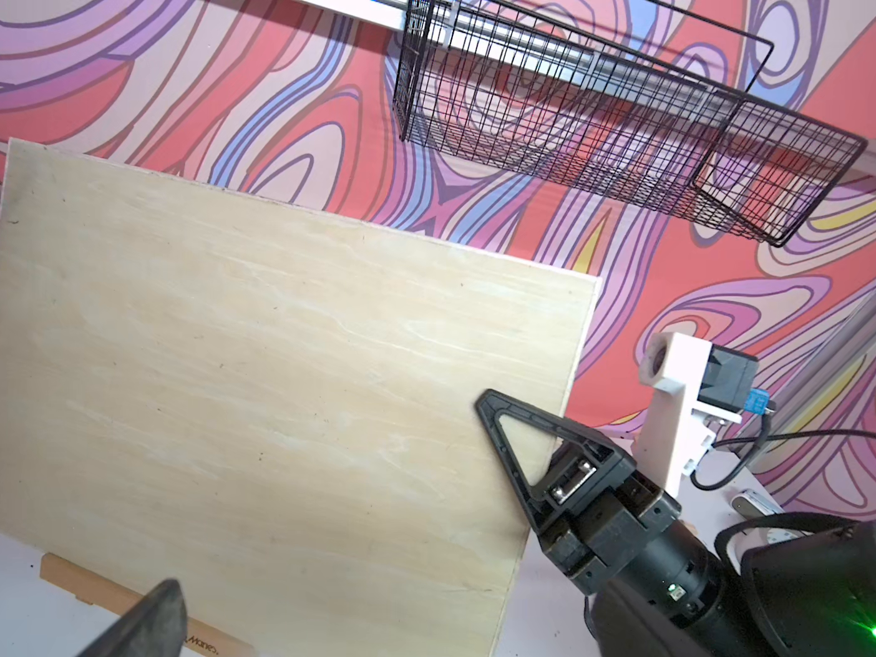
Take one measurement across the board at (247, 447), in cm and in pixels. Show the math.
True size ~ 28.9 cm
Edges: (206, 621), (305, 209)
Apparent size = sqrt((305 - 206)**2 + (621 - 209)**2) = 424 px
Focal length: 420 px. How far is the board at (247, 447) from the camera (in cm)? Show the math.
Distance = focal length * true size / apparent size = 420 * 28.9 / 424 = 28.6 cm
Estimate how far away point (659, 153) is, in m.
0.501
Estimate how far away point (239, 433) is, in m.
0.293
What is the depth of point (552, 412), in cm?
25.3
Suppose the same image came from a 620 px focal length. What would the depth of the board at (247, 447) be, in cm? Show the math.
Distance = focal length * true size / apparent size = 620 * 28.9 / 424 = 42.3 cm
